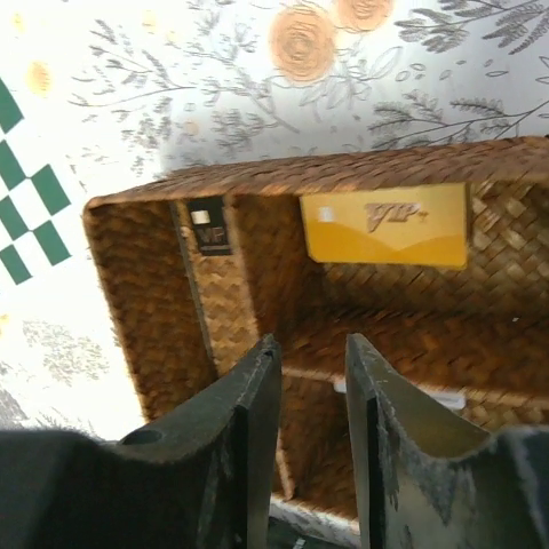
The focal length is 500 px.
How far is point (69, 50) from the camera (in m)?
0.340
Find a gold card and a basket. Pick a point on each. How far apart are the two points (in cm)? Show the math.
Gold card: at (390, 225), depth ≈ 25.9 cm
Basket: at (480, 328), depth ≈ 26.5 cm
Offset in the image plane ≈ 7.4 cm
Depth offset = 26.5 - 25.9 = 0.6 cm
Straight-line distance = √(offset in the image plane² + depth offset²) = √(7.4² + 0.6²) = 7.4 cm
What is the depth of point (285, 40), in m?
0.268
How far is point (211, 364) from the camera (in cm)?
38.6
